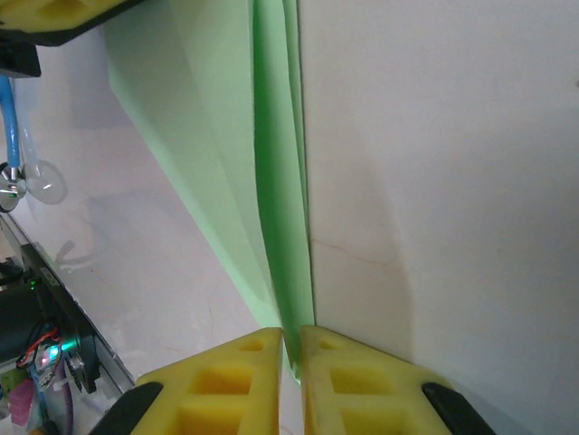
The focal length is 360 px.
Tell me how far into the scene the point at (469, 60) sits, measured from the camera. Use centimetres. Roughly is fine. 5 cm.
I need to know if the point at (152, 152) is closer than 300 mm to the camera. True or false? True.
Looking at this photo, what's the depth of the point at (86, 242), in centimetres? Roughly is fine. 23 cm.
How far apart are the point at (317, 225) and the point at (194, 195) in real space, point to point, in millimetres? 53 mm.
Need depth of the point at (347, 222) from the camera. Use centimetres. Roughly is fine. 8 cm.
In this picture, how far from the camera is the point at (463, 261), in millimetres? 60 mm.
